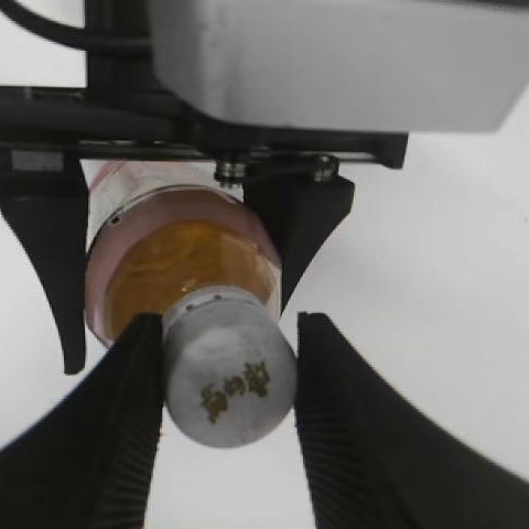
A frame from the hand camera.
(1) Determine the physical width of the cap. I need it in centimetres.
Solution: 2.7cm
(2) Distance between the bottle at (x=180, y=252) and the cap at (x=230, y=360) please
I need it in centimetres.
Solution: 4.4cm
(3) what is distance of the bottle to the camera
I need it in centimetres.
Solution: 14.3cm
